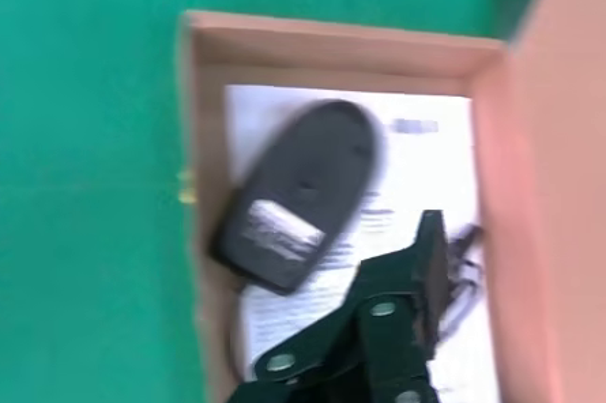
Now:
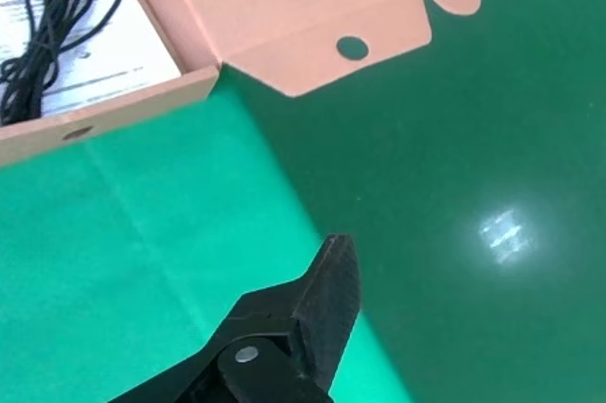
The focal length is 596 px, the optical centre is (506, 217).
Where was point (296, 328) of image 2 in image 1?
on the gripper
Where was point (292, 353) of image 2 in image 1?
on the gripper
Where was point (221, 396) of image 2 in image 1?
on the gripper
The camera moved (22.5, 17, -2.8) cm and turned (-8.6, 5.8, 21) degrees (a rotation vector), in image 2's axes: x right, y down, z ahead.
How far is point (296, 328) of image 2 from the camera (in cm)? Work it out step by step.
In image 1: it moves with the camera, so can't triangulate
Estimated depth ≈ 10.8 cm
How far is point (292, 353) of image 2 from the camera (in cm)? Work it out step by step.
In image 1: it moves with the camera, so can't triangulate
Estimated depth ≈ 10.6 cm
